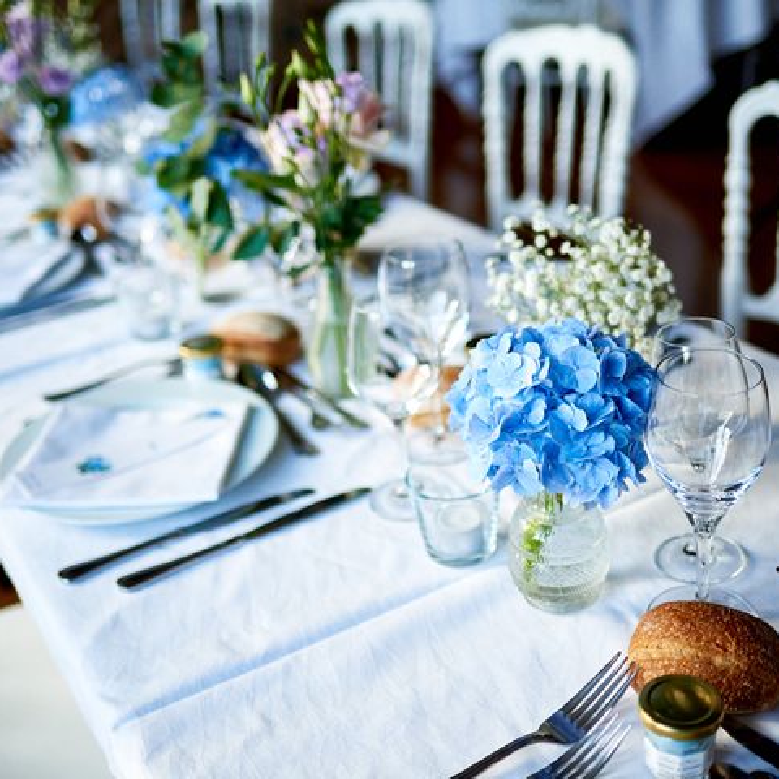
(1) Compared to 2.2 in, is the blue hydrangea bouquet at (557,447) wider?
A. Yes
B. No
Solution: A
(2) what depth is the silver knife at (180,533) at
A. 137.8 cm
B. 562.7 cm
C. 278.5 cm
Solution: A
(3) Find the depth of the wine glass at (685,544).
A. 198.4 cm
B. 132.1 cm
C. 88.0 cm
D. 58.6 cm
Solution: B
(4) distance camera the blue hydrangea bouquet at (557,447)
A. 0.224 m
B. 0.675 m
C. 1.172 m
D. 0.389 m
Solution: C
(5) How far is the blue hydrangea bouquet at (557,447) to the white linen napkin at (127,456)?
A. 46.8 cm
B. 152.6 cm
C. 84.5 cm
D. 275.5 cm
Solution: A
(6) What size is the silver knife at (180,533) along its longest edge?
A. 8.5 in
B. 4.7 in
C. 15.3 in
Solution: A
